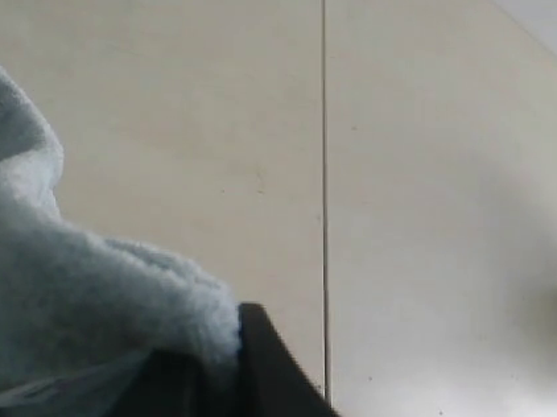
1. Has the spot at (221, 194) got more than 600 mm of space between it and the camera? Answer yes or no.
No.
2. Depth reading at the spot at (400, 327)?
About 524 mm.
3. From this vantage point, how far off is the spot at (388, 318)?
About 516 mm.
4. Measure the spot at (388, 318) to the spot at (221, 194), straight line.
About 180 mm.
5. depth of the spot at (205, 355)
About 95 mm.
